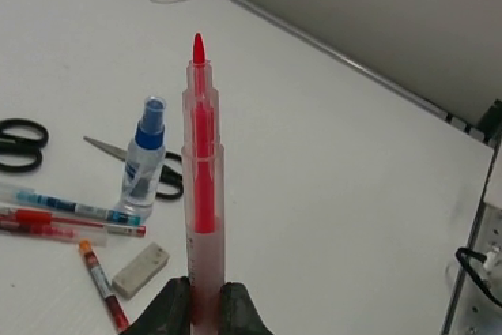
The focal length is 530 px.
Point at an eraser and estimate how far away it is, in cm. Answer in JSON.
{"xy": [144, 267], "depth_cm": 45.5}
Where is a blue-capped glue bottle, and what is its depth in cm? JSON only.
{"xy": [144, 160], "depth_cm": 43.3}
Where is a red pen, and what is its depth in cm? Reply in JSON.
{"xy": [211, 244], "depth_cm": 13.5}
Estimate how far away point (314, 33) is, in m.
0.78
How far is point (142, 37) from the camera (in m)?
0.65
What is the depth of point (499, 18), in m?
0.67
